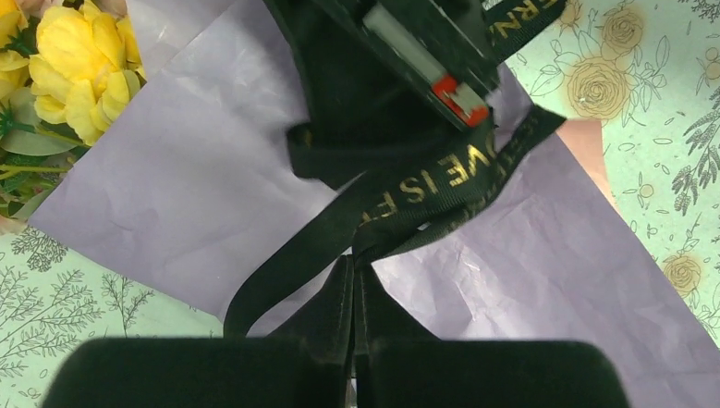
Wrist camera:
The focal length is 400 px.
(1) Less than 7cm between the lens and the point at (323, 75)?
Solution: no
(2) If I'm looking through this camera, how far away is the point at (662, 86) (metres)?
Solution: Close to 0.265m.
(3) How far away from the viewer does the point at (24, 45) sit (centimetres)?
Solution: I'd say 20.5cm.
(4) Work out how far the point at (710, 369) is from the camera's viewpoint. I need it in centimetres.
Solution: 20.1cm.
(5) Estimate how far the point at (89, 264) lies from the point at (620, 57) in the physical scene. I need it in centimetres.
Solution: Best guess: 39.1cm.
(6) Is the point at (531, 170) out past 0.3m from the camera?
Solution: no
